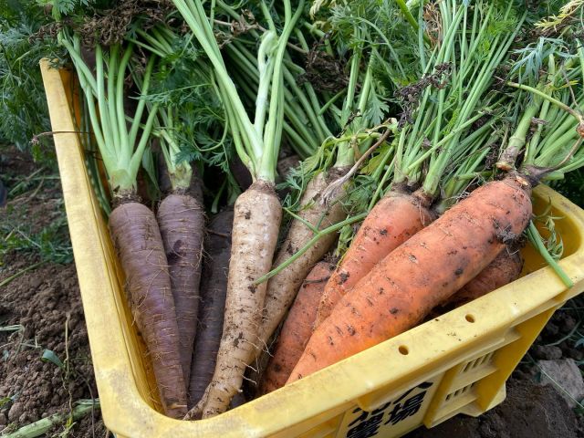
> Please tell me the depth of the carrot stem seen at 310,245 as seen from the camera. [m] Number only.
0.550
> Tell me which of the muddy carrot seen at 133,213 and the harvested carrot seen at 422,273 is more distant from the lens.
muddy carrot
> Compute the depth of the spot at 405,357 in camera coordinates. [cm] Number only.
44.6
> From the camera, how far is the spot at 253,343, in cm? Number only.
55.2
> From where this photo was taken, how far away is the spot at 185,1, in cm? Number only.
63.0
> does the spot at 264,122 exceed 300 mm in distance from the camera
Yes.
